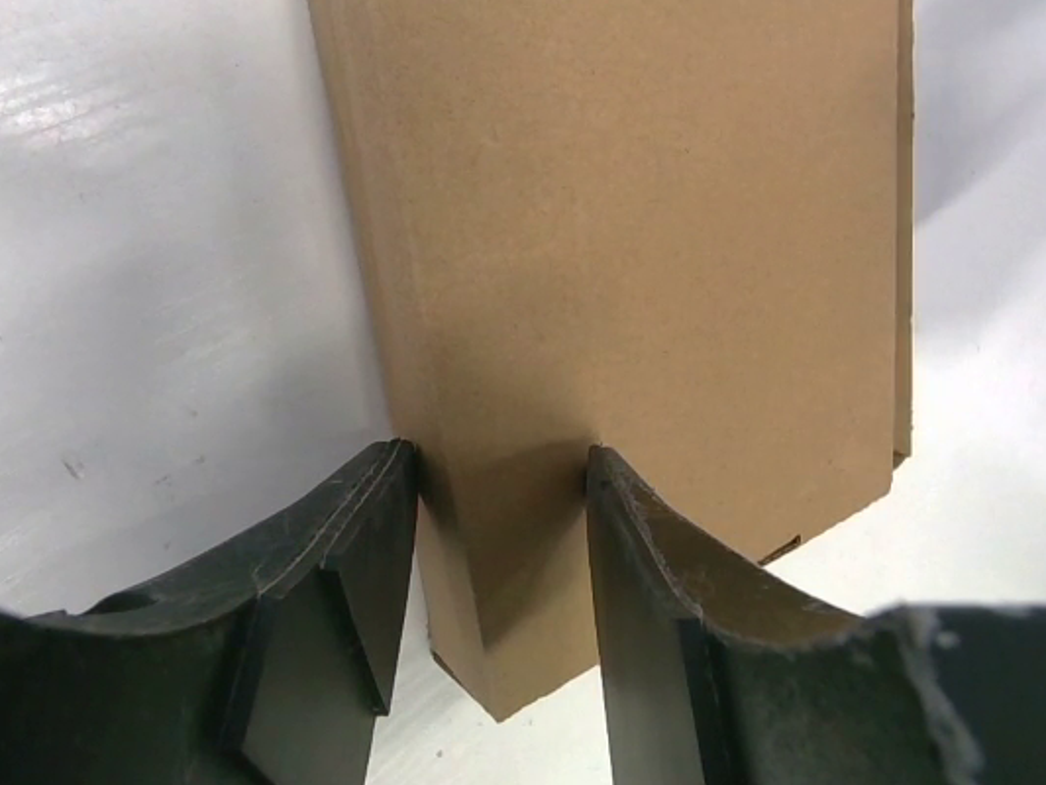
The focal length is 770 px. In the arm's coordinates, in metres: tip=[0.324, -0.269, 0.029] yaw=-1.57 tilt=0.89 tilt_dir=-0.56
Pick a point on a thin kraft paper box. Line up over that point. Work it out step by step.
Thin kraft paper box: at (621, 110)
Spot straight below the gripper: (492, 450)
Gap right in the picture ≈ 0.020 m
Gap up in the picture ≈ 0.064 m
Picture right, in the arm's axes = (cos(yaw), sin(yaw)) = (cos(-1.57), sin(-1.57)) = (0.001, -1.000)
Picture up, in the arm's axes = (-sin(yaw), cos(yaw)) = (1.000, 0.001)
Move = gap right × picture right + gap up × picture up = 0.020 × (0.001, -1.000) + 0.064 × (1.000, 0.001) = (0.064, -0.020) m
Goal = tip + move = (0.324, -0.269) + (0.064, -0.020) = (0.388, -0.289) m
Distance to move = √(0.064² + (-0.020)²) = 0.067 m
Lined up before moving (within 0.02 m)? 0.067 ≥ 0.02, so no
